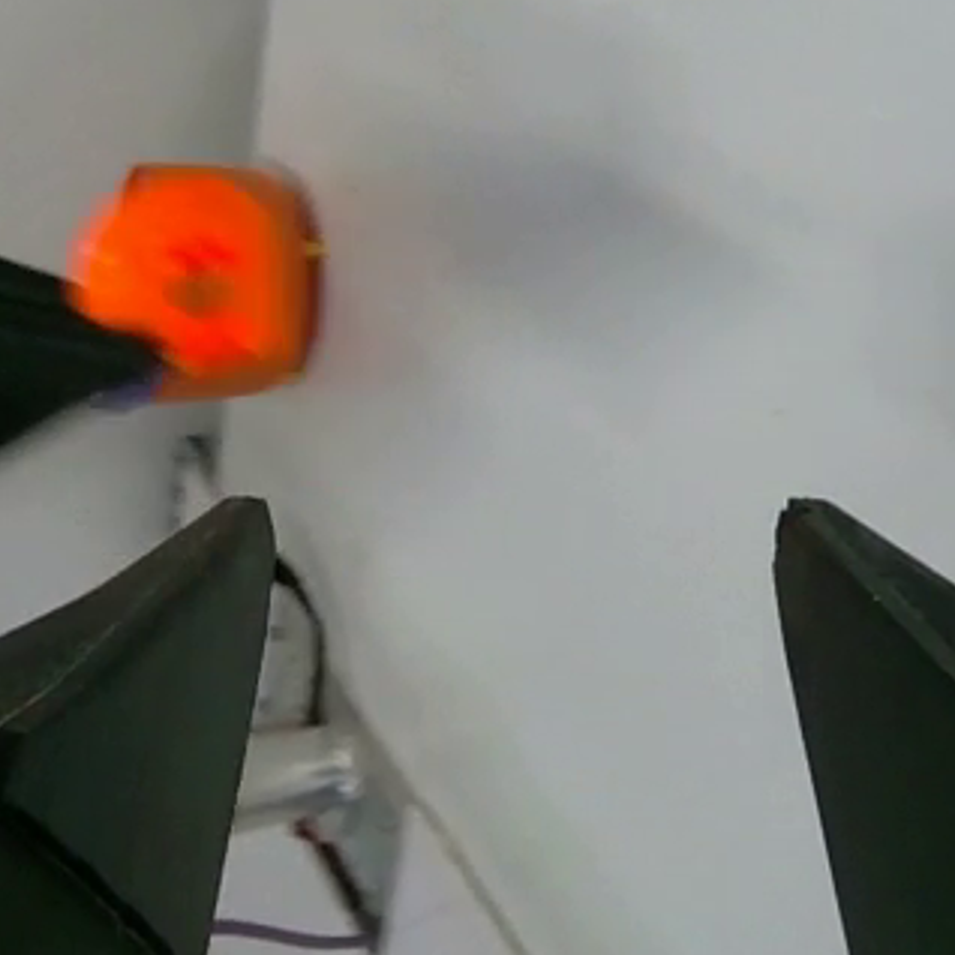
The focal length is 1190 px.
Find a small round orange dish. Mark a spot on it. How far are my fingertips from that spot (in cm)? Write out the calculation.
Where the fingertips would meet: pixel (522, 523), depth ≈ 14.9 cm
Small round orange dish: pixel (199, 259), depth ≈ 69.2 cm
Ahead = object depth - fingertip depth = 69.2 - 14.9 = 54.3 cm
Right of the fingertips ≈ -19.9 cm
Down from the fingertips ≈ -7.5 cm
Distance = √(ahead² + right² + down²) = √(54.3² + (-19.9)² + (-7.5)²) = 58.3 cm
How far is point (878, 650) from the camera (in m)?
0.105
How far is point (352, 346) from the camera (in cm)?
69.4
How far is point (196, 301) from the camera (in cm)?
68.9
